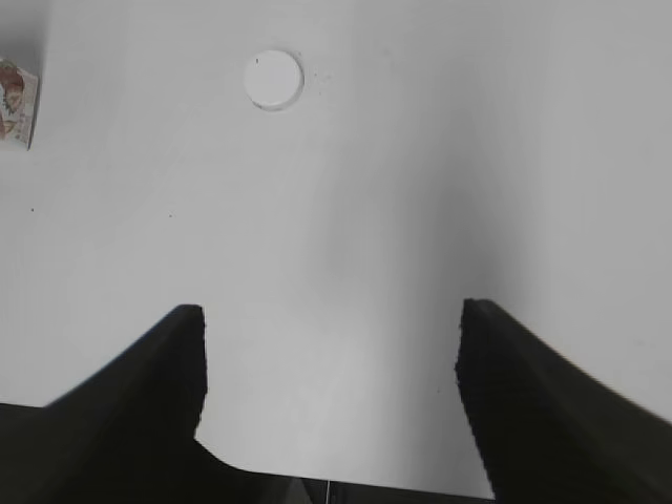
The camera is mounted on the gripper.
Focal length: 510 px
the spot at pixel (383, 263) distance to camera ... 31.9 centimeters
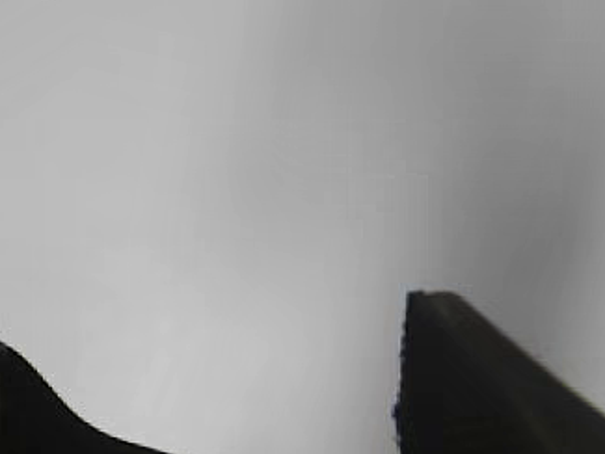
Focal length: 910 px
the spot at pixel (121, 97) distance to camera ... 32.9 centimeters
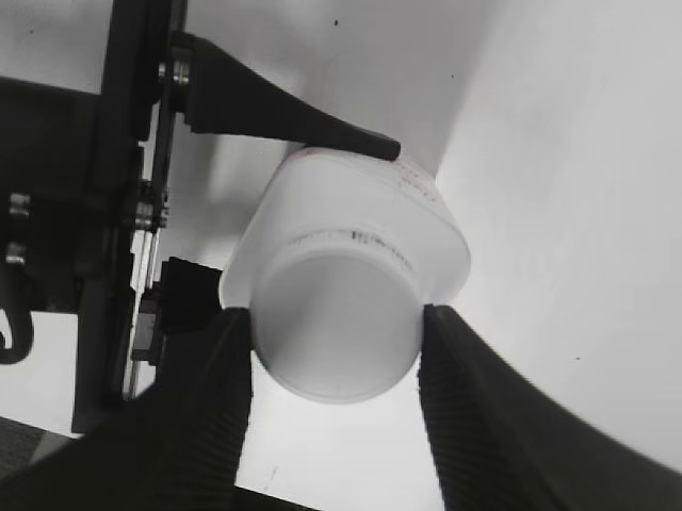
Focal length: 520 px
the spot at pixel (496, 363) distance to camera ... 9.2 centimeters
